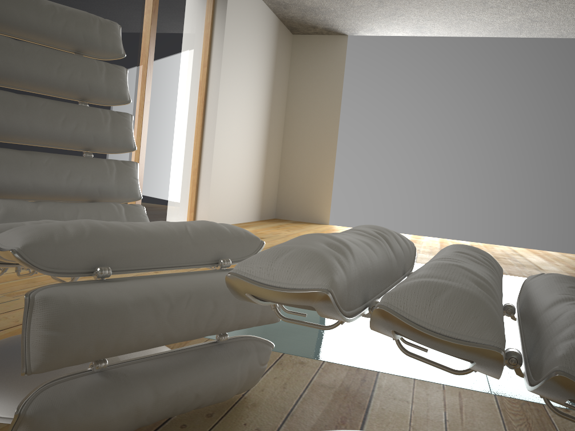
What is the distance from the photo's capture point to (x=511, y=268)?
13.0 feet

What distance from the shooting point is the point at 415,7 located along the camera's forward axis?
17.2ft

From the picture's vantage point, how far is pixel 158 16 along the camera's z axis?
3.84 metres

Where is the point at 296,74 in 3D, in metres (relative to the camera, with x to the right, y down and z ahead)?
(0.12, -1.86, 6.63)

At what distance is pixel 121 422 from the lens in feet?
2.88

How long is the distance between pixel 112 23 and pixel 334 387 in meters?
1.29

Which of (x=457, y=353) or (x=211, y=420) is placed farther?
(x=211, y=420)

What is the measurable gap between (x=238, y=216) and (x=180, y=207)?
106 centimetres

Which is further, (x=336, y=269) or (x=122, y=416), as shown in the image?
(x=122, y=416)

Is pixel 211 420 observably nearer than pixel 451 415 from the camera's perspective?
Yes

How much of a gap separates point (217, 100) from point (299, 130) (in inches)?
83.4

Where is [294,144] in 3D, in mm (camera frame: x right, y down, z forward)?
(94, -937, 6672)

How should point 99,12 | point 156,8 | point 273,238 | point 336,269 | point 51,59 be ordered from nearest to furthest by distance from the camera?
point 336,269
point 51,59
point 99,12
point 156,8
point 273,238

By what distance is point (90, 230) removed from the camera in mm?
893

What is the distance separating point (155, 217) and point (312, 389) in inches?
123

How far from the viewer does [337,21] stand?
5.91 m

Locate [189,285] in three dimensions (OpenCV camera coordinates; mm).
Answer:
(-184, 132, 955)

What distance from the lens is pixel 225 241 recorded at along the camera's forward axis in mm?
1118

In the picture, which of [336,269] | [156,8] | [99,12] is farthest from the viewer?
[156,8]

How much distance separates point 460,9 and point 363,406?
5.01 meters

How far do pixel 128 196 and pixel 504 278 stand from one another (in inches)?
108

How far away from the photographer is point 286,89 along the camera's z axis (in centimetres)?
661

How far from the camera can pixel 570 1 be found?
4.70 metres
